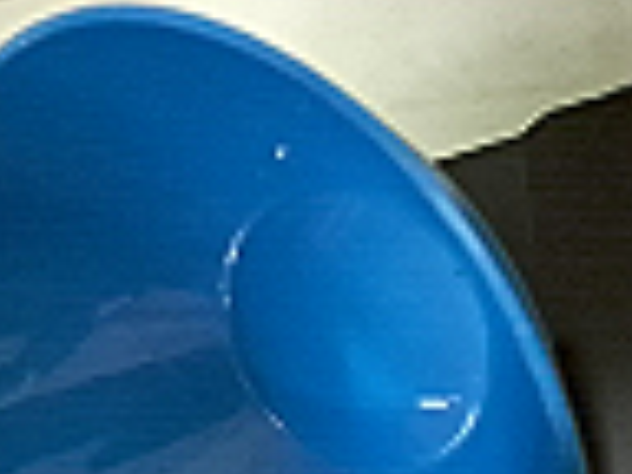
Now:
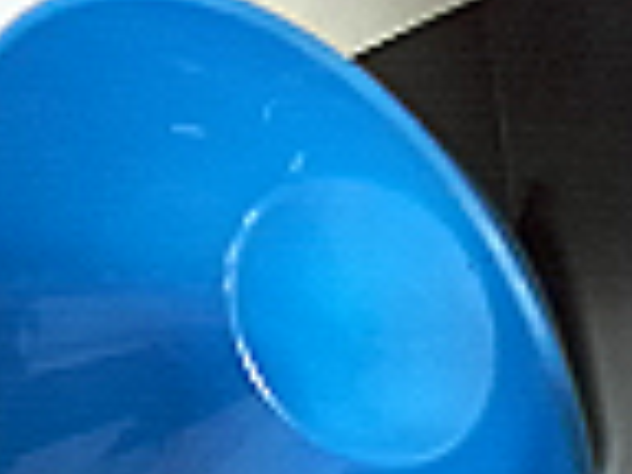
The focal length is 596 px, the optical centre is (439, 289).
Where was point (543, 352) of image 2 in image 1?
on the gripper
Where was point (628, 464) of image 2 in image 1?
out of view
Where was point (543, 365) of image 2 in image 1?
on the gripper
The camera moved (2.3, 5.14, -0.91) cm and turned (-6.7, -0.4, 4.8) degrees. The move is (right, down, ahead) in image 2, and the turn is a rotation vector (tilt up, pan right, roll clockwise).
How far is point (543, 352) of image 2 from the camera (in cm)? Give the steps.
Match in image 1: it moves with the camera, so can't triangulate
Estimated depth: about 10.4 cm
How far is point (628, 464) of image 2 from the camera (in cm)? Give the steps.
Match in image 1: out of view, so can't triangulate
Estimated depth: about 39.1 cm
